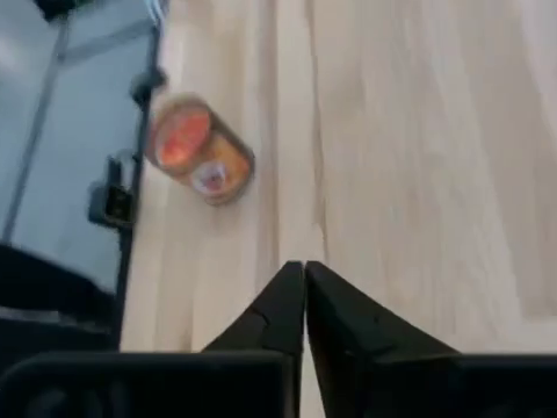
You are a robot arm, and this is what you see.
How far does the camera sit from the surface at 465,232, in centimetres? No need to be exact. 31
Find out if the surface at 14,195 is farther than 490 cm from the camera No
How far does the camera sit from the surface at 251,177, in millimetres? 400
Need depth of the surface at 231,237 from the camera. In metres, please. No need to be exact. 0.39
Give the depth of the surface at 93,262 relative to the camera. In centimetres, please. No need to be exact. 161
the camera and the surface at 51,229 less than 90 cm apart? No
